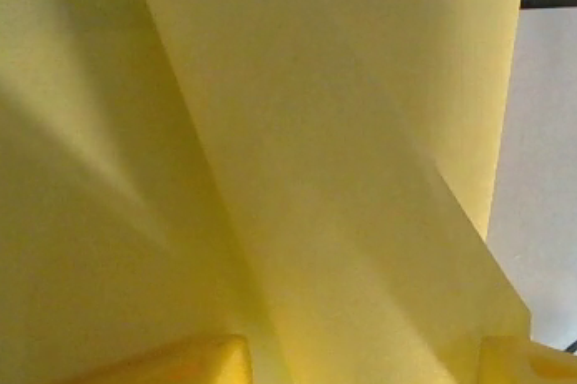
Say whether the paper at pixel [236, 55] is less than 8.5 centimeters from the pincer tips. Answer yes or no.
Yes.
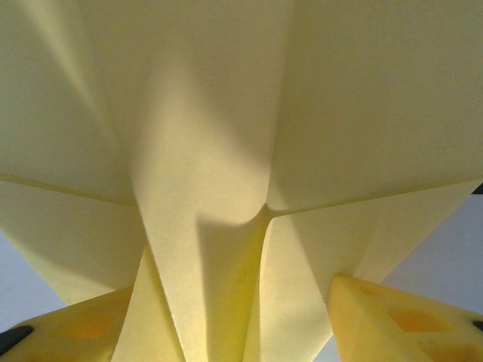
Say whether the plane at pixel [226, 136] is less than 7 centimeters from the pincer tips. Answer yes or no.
Yes.
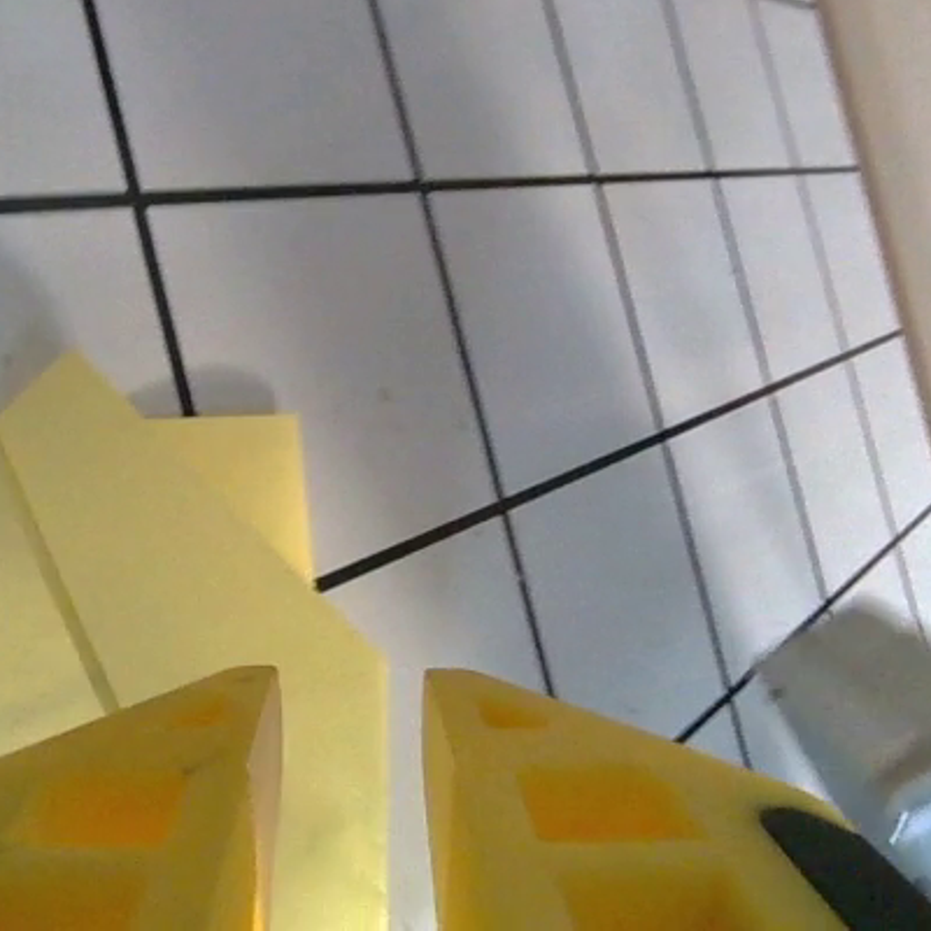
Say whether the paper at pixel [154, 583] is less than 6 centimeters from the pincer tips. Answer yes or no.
No.
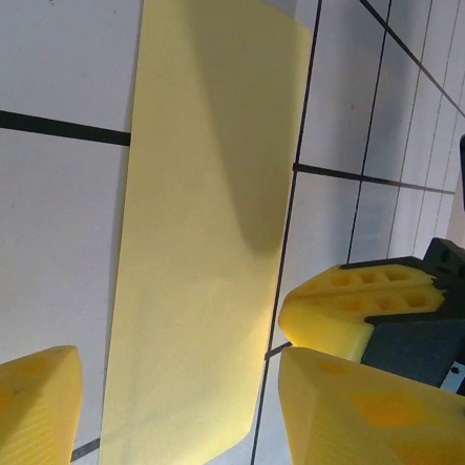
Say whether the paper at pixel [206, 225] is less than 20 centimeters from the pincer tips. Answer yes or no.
Yes.
